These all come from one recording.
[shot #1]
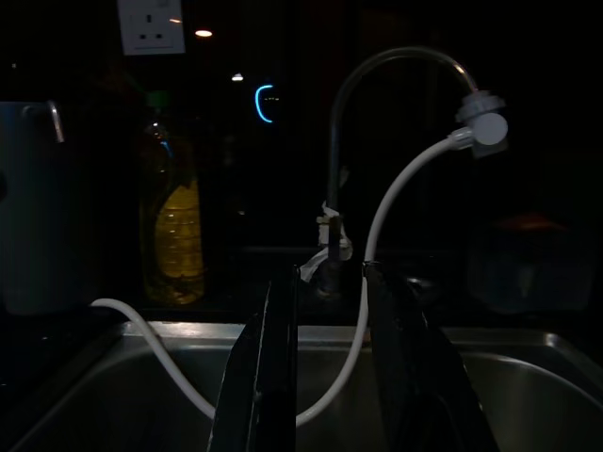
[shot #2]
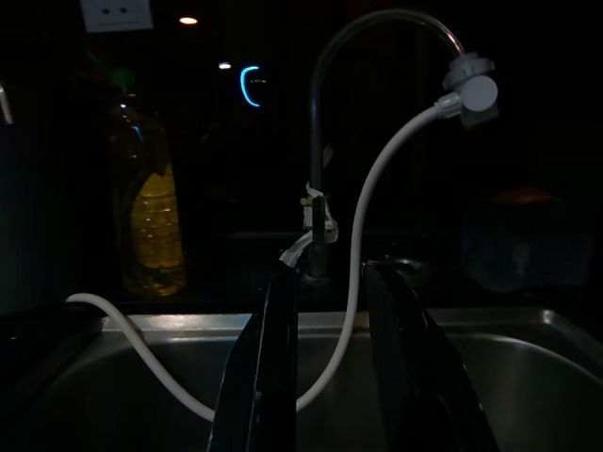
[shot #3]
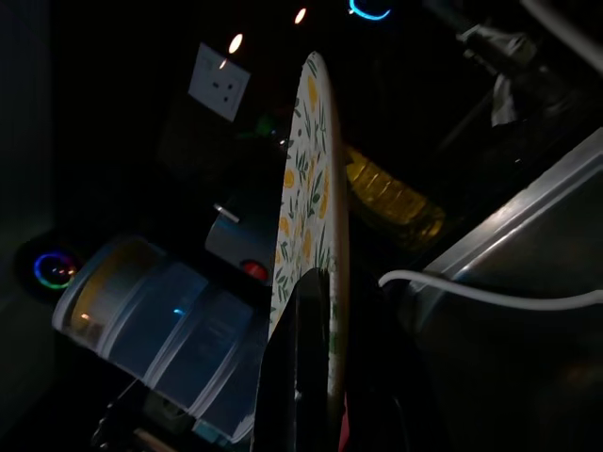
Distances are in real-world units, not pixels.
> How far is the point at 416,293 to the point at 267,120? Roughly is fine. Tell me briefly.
That's roughly 0.29 m.
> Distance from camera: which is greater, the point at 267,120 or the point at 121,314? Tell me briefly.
The farther one is the point at 121,314.
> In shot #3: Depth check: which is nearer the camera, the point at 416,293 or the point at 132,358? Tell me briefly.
That would be the point at 416,293.
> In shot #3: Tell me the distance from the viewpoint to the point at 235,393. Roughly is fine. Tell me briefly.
Estimated at 0.64 m.
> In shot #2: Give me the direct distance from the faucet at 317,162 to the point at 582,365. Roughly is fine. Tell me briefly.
It's about 0.33 m.
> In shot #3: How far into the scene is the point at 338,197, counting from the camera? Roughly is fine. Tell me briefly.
I'd estimate 0.08 m.
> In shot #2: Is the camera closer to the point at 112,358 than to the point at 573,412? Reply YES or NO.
NO
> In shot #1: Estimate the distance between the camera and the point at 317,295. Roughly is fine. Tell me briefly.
I'd say 0.50 m.
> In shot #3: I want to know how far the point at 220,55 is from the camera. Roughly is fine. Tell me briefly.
Approximately 0.52 m.
